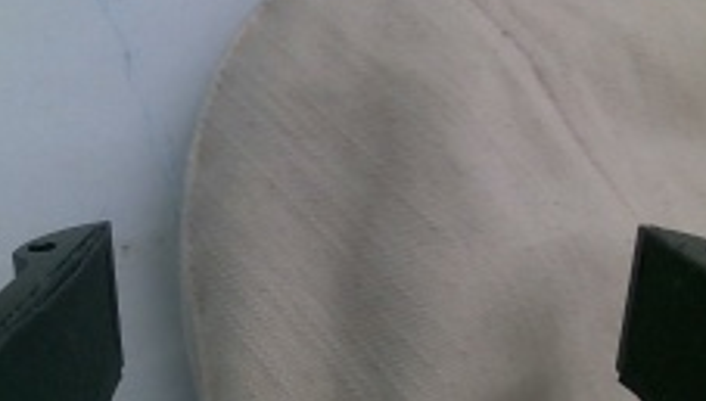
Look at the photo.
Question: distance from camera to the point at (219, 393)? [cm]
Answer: Estimated at 11.2 centimeters.

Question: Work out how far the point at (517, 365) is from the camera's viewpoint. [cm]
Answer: Maybe 10.7 centimeters.

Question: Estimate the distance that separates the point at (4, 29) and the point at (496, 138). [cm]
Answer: approx 12.2 centimeters

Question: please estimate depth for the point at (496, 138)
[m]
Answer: It's roughly 0.123 meters from the lens.

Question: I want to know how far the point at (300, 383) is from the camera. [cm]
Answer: Maybe 10.7 centimeters.

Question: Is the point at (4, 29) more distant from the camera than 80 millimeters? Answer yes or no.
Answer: Yes.

